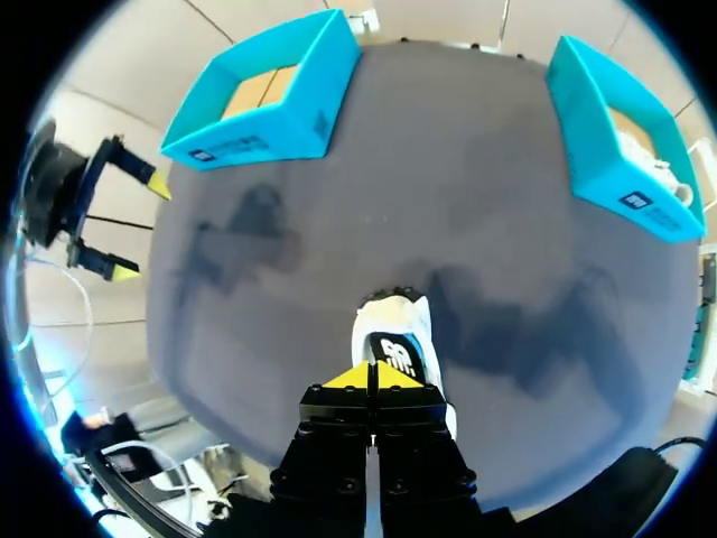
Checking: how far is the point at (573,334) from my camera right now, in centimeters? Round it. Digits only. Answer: 26
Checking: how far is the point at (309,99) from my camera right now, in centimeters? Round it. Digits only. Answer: 25
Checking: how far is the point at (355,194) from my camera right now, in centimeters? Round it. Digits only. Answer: 33
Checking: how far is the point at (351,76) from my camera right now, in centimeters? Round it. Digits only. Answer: 34
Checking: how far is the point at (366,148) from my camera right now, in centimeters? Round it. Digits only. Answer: 33
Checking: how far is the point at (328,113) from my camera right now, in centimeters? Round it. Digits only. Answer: 31
